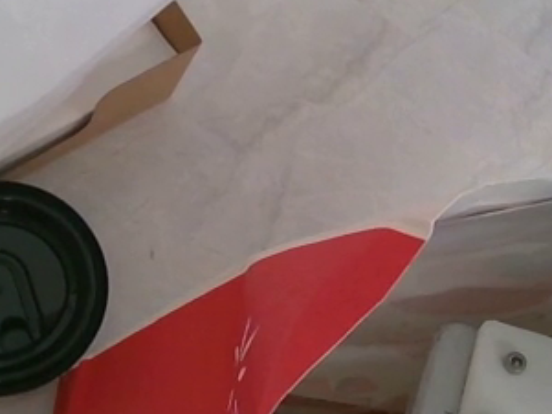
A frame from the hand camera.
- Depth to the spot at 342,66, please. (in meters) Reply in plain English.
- The range from the camera to the spot at 342,66 is 0.457 meters.
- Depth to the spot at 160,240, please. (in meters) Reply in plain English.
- The range from the camera to the spot at 160,240 is 0.371 meters.
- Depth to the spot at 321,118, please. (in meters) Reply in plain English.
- The range from the camera to the spot at 321,118 is 0.438 meters.
